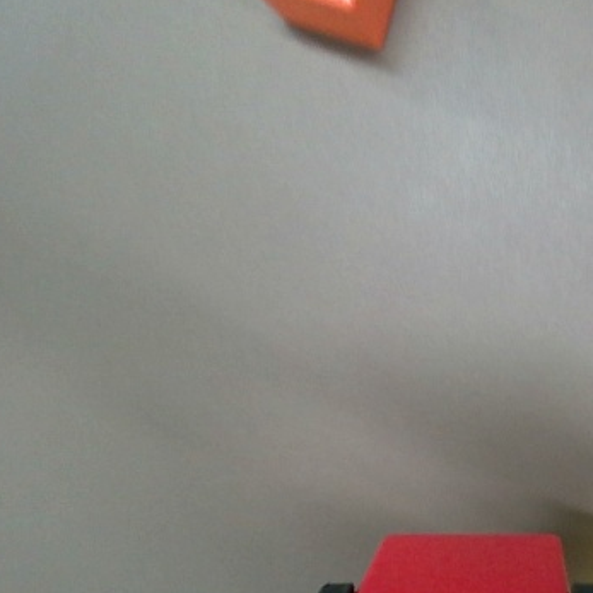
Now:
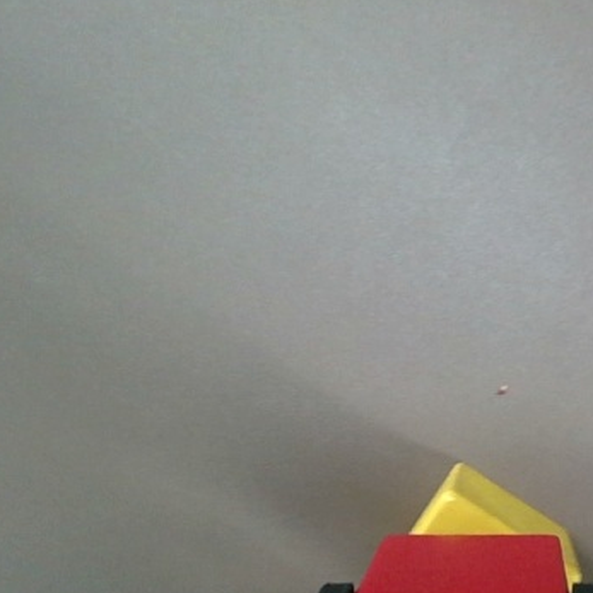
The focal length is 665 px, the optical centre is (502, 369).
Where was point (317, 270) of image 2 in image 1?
[519, 397]
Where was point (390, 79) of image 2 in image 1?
[562, 249]
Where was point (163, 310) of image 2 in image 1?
[407, 436]
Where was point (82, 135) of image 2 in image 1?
[334, 314]
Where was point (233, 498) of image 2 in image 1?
hidden
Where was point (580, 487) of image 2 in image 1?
out of view
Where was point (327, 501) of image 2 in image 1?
hidden
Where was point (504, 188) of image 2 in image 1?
out of view
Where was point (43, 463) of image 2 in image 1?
[332, 552]
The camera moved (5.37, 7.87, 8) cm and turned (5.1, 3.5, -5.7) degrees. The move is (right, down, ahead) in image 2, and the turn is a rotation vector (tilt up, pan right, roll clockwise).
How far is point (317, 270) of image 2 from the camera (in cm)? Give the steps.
Match in image 1: (519, 397)
Lens distortion: small
Corrected for the turn = (519, 397) rotated by (-5.1, -3.5, 5.7) degrees = (473, 456)
Shift in y = 456 - 270 = 186 px
Pixels from centre = 456 - 369 = 87 px
Depth = (focal length * move down - pixels from centre * move ahead) / shift = (665 * 7.87 - 87 * 8) / 186 = (5233.55 - 696) / 186 = 4537.55 / 186 = 24.4 cm
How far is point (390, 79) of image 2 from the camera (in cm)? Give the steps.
Match in image 1: (562, 249)
Lens distortion: small
Corrected for the turn = (562, 249) rotated by (-5.1, -3.5, 5.7) degrees = (529, 314)
Shift in y = 314 - 79 = 235 px
Pixels from centre = 314 - 369 = -55 px
Depth = (focal length * move down - pixels from centre * move ahead) / shift = (665 * 7.87 - (-55) * 8) / 235 = (5233.55 - (-440)) / 235 = 5673.55 / 235 = 24.1 cm
